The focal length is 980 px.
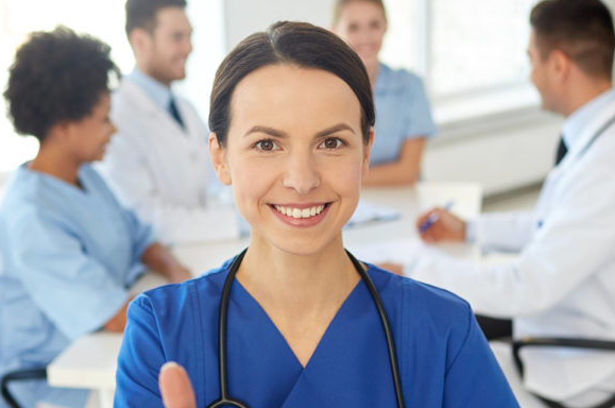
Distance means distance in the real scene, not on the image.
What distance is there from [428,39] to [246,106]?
4611 millimetres

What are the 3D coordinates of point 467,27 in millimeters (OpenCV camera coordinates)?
(950, -1046, 5911)

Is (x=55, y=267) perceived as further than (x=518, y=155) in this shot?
No

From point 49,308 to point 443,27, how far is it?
4.15 m

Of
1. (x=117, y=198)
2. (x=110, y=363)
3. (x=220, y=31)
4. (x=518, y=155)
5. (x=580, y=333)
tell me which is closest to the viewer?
(x=110, y=363)

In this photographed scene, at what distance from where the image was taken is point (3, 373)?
2.10m

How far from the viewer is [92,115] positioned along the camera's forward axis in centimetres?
219

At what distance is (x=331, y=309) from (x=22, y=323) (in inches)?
43.8

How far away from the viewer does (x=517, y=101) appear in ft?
19.4

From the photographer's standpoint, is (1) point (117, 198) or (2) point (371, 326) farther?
(1) point (117, 198)

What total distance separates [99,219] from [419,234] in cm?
84

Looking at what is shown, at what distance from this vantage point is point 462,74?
5.97m

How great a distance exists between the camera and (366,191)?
314 centimetres

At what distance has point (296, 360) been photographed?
3.98 ft

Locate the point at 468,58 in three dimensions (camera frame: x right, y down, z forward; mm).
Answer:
(970, -869, 5984)

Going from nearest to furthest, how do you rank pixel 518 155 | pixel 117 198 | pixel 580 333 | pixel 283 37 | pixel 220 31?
pixel 283 37 < pixel 580 333 < pixel 117 198 < pixel 220 31 < pixel 518 155

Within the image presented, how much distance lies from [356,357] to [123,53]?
3.49m

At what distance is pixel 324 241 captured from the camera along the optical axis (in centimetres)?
118

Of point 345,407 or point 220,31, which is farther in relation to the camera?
point 220,31

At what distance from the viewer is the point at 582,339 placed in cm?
210

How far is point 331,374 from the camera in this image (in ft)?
3.94

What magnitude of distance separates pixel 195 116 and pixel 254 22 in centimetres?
153

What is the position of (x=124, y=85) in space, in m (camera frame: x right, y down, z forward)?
(-0.53, -0.34, 2.84)
